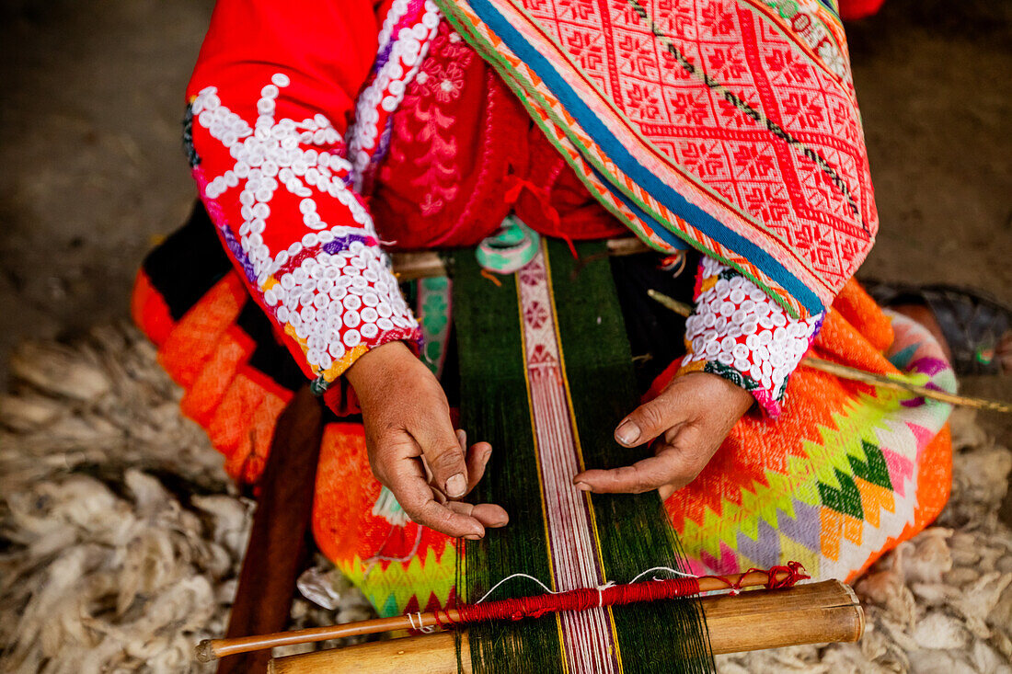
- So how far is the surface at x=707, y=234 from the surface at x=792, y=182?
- approx. 8.8 centimetres
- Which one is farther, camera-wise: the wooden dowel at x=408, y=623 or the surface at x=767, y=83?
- the surface at x=767, y=83
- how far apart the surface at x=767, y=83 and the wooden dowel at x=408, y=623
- approx. 57.4 centimetres
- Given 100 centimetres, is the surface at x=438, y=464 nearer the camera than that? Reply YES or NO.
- YES
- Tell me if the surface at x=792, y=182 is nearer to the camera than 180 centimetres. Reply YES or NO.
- YES
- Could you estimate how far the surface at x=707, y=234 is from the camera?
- approx. 75.0 centimetres
